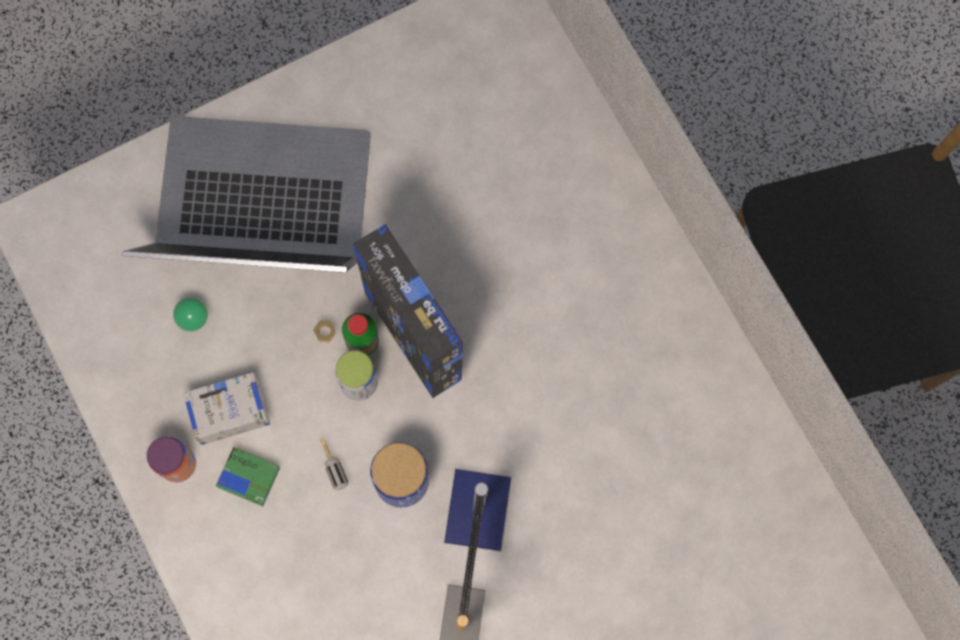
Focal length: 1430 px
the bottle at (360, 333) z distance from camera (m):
2.24
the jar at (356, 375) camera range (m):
2.22
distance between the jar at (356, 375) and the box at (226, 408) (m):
0.22
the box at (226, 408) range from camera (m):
2.25
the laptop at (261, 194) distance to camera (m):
2.39
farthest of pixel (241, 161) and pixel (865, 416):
pixel (865, 416)
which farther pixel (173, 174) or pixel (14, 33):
pixel (14, 33)
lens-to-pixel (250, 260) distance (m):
2.16
